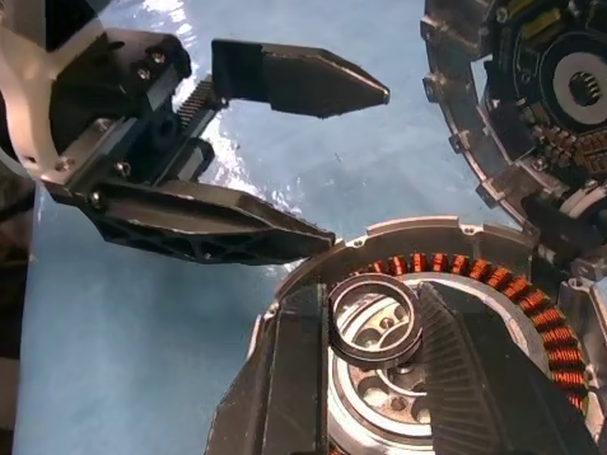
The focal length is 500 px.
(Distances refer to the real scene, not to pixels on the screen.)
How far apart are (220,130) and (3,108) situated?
12.1cm

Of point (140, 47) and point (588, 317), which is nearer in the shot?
point (588, 317)

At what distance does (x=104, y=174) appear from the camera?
0.16 metres

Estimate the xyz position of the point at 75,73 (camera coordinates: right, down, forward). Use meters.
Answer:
(-0.073, -0.050, 0.165)

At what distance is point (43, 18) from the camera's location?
153 millimetres

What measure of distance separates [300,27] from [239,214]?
25.5 cm

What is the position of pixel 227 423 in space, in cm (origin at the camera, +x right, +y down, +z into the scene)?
(-1.0, 2.5, 6.3)

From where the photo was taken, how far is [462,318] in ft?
0.25

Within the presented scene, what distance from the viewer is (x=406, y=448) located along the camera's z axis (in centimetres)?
11.3

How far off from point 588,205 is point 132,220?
123 mm

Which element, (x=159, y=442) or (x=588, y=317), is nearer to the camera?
(x=588, y=317)

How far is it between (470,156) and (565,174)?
29 mm

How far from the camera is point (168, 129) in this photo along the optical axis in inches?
7.77

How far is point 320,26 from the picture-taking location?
13.84 inches

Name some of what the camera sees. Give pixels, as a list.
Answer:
- small thin black ring (376, 322)

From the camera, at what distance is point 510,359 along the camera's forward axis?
6.9 centimetres

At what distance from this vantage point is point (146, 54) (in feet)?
0.56

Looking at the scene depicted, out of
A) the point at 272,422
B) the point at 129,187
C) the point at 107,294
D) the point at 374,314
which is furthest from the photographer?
the point at 107,294
